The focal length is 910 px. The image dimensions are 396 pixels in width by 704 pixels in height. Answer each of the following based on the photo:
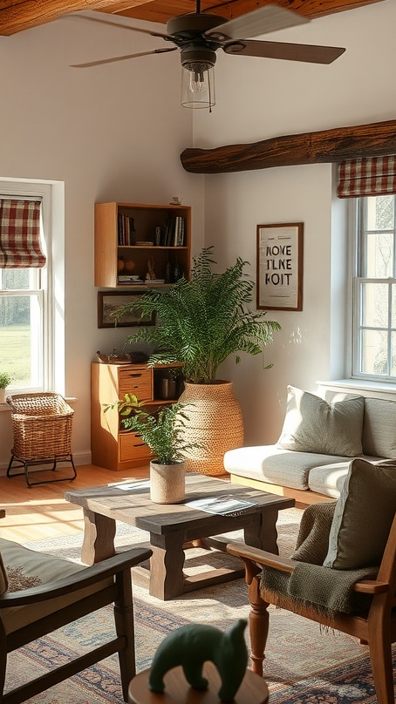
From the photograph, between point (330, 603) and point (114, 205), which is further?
point (114, 205)

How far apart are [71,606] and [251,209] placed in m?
4.98

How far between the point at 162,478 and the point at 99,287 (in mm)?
3150

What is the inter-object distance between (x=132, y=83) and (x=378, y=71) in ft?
6.93

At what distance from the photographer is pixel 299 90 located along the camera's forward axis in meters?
6.95

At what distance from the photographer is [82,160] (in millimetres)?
7194

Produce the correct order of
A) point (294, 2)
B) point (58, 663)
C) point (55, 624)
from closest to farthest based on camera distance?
point (55, 624), point (58, 663), point (294, 2)

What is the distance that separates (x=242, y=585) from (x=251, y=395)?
318 centimetres

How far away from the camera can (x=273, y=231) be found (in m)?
7.29

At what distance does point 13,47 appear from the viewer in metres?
6.72

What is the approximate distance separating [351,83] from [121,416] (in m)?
3.05

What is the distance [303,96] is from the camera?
273 inches

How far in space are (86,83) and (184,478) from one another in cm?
389

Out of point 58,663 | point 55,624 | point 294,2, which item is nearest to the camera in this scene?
point 55,624

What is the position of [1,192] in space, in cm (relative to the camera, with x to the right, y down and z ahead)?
(-150, -122, 695)

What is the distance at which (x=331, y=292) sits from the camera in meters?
6.88

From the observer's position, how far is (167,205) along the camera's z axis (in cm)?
747

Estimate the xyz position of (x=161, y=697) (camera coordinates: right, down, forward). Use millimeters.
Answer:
(-57, 544, 1424)

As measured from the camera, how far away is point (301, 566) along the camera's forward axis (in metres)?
3.16

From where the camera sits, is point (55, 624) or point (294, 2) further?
point (294, 2)

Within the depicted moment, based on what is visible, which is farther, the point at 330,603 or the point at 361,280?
the point at 361,280

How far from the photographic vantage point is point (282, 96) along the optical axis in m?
7.09

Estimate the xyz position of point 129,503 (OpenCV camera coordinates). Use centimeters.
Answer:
(-34, 75, 450)
